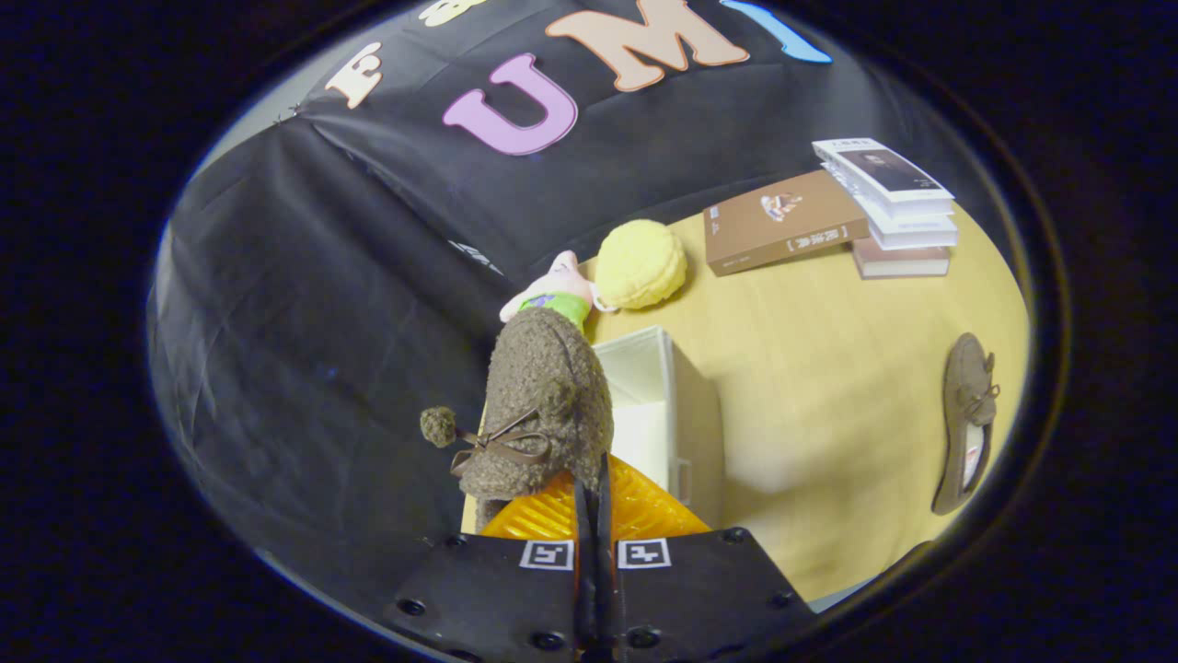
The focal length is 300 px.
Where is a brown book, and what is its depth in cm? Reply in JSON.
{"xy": [795, 217], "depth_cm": 34.2}
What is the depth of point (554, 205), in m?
0.742
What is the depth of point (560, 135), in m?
0.558
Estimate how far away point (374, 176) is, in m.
0.574
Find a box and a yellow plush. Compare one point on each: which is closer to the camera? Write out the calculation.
Box: at (668, 438), depth ≈ 18.8 cm
Yellow plush: at (640, 256), depth ≈ 43.7 cm
Depths: 18.8 < 43.7
Closer to the camera: box
